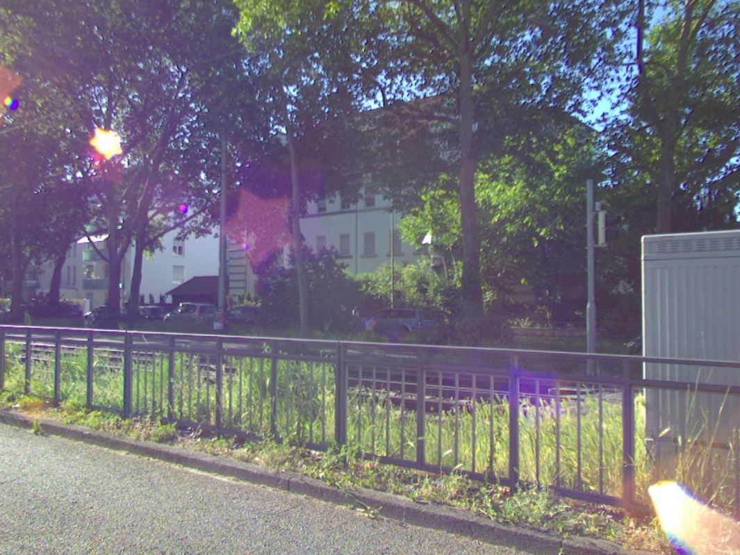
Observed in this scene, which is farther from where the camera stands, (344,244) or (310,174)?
(344,244)

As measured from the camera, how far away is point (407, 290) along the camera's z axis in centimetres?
4541

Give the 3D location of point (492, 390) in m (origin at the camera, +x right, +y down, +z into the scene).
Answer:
(2.20, 2.00, 12.87)

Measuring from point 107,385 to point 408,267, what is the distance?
4047 cm

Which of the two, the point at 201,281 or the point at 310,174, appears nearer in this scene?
the point at 310,174

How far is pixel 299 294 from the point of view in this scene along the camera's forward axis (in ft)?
98.2

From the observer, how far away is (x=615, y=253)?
42.5 m

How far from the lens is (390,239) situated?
49.5m

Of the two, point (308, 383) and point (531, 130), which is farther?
point (531, 130)

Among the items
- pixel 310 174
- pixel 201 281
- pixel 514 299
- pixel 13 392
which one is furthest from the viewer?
pixel 201 281

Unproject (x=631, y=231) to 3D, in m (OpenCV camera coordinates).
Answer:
(15.19, -2.63, 42.20)

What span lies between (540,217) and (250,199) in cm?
1529

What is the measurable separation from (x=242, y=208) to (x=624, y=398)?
27.3 meters

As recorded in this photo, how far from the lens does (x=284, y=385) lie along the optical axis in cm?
747

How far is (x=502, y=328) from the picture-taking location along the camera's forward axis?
22771 mm

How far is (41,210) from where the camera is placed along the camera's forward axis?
144 feet

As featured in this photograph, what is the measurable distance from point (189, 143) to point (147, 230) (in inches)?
411

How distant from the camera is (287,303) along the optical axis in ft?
97.4

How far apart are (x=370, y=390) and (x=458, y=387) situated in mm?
1798

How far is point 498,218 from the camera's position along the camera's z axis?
38.8 metres

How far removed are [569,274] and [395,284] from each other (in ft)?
42.3

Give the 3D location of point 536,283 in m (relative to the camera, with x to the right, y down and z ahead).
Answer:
(9.08, 0.33, 39.08)

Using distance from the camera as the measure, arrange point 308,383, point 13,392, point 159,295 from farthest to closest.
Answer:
point 159,295 → point 13,392 → point 308,383
